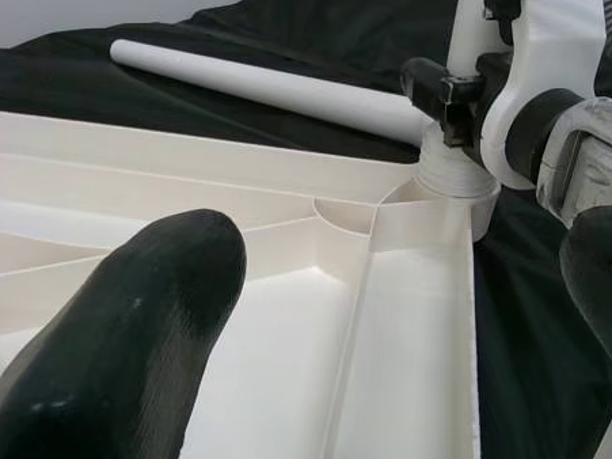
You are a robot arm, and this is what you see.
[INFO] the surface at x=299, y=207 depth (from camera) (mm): 347
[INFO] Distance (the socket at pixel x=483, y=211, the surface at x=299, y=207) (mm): 118
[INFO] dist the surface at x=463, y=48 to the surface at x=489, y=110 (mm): 47
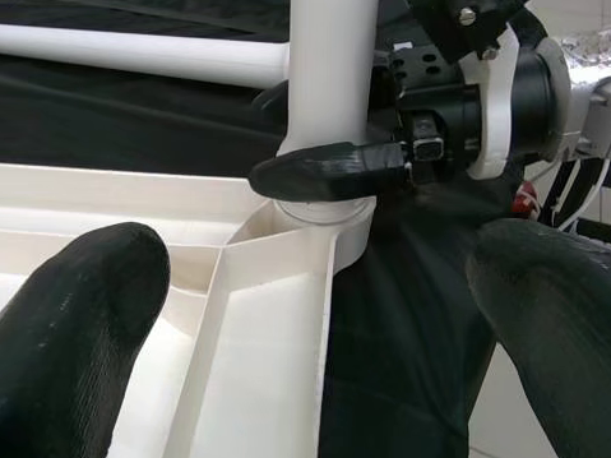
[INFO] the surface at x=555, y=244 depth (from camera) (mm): 83
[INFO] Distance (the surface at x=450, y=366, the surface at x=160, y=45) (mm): 338
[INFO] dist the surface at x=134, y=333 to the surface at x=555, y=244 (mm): 69
